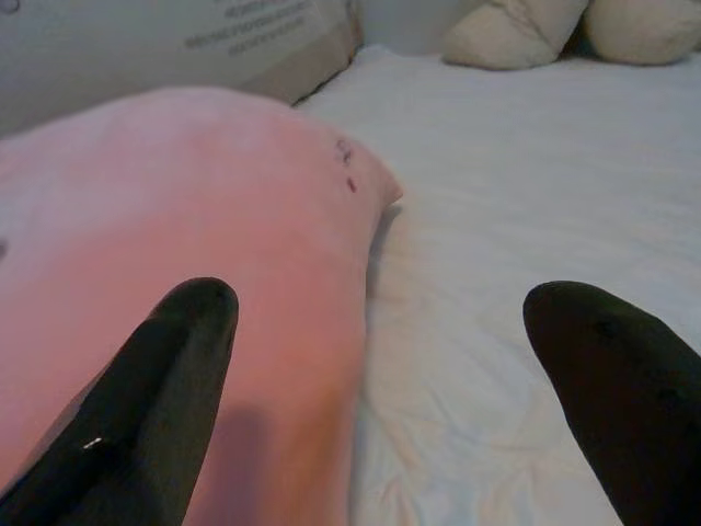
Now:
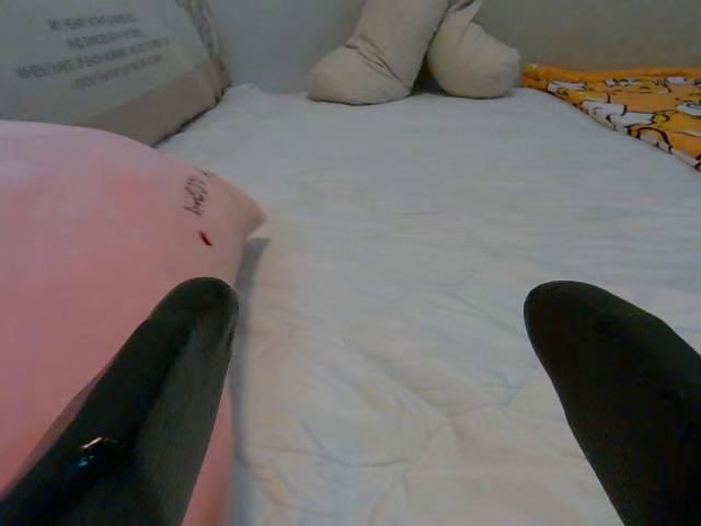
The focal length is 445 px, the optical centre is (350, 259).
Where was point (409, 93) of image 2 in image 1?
[556, 58]
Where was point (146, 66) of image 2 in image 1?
[292, 28]
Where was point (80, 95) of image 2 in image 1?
[237, 58]
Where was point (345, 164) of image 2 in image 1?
[481, 135]
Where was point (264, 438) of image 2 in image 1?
[394, 401]
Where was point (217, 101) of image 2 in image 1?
[349, 62]
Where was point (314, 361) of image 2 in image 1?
[444, 335]
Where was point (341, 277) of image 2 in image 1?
[473, 254]
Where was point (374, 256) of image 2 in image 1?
[508, 236]
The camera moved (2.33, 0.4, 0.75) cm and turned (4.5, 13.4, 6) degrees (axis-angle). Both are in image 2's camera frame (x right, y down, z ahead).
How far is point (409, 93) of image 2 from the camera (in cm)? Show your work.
Match in image 1: (556, 58)
Lens distortion: small
Corrected for the turn = (556, 58) rotated by (-4.5, -13.4, -6) degrees = (418, 98)
Shift in x = 418 − 409 = 9 px, too small to triangulate
Estimated depth ≈ 101.0 cm
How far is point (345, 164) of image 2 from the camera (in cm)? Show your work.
Match in image 1: (481, 135)
Lens distortion: small
Corrected for the turn = (481, 135) rotated by (-4.5, -13.4, -6) degrees = (361, 169)
Shift in x = 361 − 345 = 16 px
Pixels from centre = 361 − 350 = 11 px
Depth = (focal length × move right − pixels from centre × move ahead) / shift = (445 × 2.33 − 11 × 0.75) / 16 = (1036.85 − 8.25) / 16 = 1028.6 / 16 = 64.3 cm
